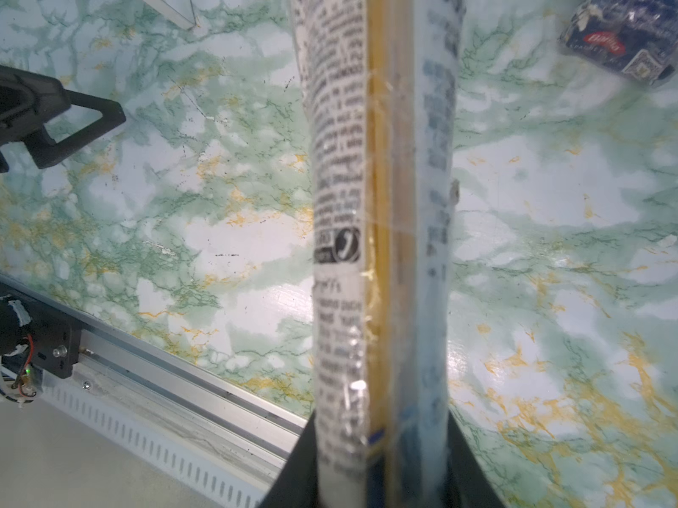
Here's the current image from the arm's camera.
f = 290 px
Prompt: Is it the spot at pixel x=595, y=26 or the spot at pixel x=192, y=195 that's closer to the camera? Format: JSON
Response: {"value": "spot at pixel x=595, y=26"}

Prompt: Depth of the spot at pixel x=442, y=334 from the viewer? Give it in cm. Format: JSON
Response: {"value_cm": 6.2}

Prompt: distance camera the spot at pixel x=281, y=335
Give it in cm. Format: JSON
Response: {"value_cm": 28.2}

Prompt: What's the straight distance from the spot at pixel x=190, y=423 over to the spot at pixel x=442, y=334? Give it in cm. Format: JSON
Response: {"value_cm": 36.1}

